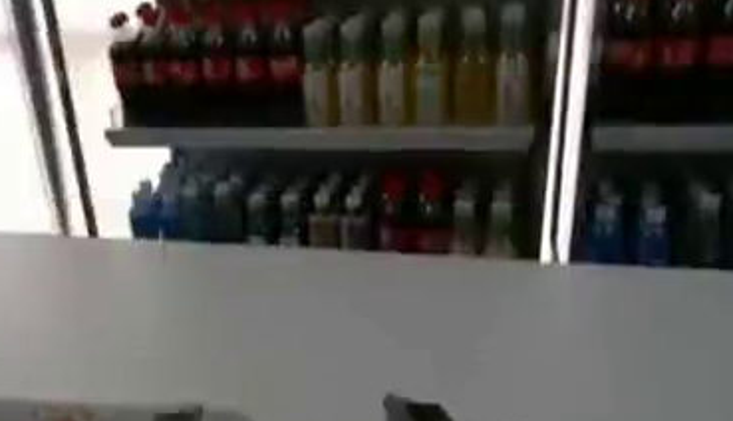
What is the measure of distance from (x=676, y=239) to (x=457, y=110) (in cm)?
45.6

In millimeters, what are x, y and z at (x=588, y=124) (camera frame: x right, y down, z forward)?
(353, -135, 1135)

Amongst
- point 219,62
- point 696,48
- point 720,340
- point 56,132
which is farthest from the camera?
point 56,132

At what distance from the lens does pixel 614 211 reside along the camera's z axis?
1268 mm

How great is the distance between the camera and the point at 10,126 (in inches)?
88.93

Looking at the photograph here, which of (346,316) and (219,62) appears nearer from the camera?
(346,316)

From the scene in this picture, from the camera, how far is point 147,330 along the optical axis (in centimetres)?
45.5

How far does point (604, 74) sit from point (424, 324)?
2.889ft

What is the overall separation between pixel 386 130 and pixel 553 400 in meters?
0.95

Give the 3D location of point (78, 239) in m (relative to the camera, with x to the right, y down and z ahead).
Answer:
(-0.289, 0.028, 0.631)

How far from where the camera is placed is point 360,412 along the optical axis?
364 millimetres

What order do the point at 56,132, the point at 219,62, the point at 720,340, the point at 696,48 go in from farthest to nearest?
the point at 56,132
the point at 219,62
the point at 696,48
the point at 720,340

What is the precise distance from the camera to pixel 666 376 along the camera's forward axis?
395mm

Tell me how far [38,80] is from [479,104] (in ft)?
5.14

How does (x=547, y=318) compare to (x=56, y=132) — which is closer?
(x=547, y=318)

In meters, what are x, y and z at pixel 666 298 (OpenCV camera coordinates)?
(0.209, 0.064, 0.487)

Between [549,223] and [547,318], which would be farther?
[549,223]

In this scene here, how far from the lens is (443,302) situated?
486 mm

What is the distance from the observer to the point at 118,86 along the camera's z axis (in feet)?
4.62

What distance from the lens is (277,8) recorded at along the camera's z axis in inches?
52.32

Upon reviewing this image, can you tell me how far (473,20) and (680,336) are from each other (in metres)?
0.90

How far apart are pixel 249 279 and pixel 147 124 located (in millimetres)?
980

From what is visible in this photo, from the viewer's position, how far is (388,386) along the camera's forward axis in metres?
0.39
